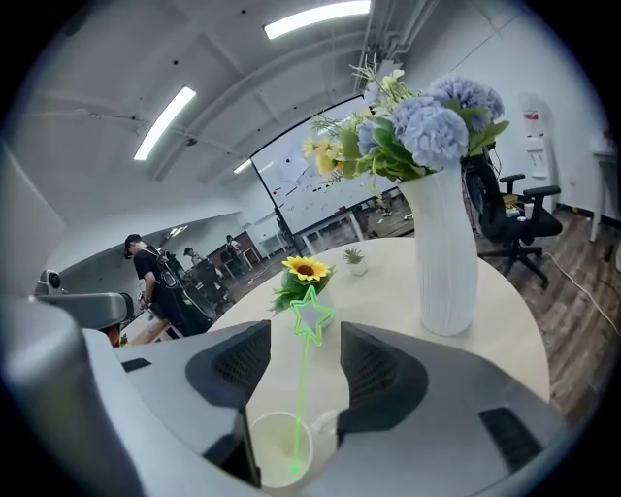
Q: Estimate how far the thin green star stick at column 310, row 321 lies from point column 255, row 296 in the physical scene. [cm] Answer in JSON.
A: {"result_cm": 46.9}
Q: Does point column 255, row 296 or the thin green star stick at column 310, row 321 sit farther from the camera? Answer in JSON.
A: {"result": "point column 255, row 296"}
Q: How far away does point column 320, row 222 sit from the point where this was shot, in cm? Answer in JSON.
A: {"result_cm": 133.5}
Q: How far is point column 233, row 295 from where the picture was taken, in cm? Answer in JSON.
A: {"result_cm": 339.1}
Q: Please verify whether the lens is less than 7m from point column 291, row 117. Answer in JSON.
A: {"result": true}
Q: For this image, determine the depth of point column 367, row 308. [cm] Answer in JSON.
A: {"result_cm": 31.0}
